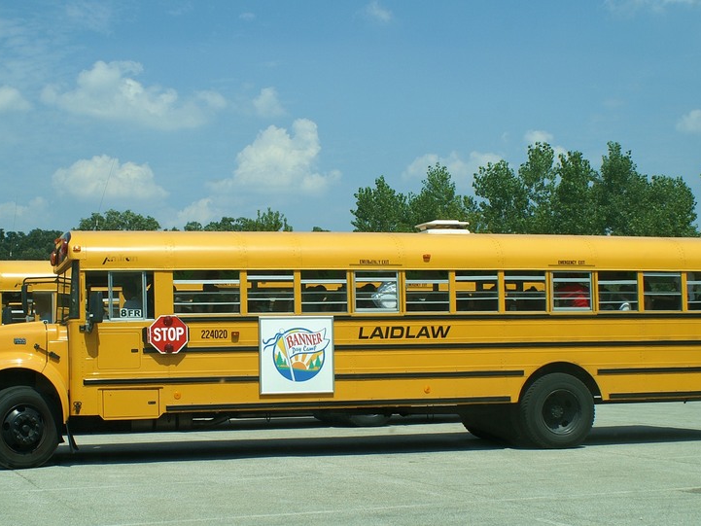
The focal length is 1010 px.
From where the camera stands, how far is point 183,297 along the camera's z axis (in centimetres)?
1137

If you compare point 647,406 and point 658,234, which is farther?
point 658,234

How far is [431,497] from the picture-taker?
880 cm

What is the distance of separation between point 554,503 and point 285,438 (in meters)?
6.56

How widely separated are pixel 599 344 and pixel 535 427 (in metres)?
1.35

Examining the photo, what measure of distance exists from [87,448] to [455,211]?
4016 centimetres

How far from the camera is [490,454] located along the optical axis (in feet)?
39.9

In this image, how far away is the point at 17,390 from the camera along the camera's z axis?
10876mm

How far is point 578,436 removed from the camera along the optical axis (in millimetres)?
12705

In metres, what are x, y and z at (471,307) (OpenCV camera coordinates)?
(1.46, 0.54, 12.40)

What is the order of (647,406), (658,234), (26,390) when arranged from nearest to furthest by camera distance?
1. (26,390)
2. (647,406)
3. (658,234)

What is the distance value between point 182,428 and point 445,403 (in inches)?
124

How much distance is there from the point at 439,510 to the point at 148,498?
2574 millimetres

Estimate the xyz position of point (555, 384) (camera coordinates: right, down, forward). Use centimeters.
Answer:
(253, 150, 1263)

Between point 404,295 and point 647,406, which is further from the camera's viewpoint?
point 647,406

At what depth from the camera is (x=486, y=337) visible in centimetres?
1240

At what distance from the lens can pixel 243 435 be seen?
15218 millimetres

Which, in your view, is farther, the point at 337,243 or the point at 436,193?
the point at 436,193

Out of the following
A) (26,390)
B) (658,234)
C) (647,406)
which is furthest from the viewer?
(658,234)

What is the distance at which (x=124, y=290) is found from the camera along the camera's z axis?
1126 cm

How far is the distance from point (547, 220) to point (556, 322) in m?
45.5

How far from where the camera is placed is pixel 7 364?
426 inches

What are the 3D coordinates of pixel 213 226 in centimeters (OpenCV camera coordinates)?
(-1060, -286, 7805)
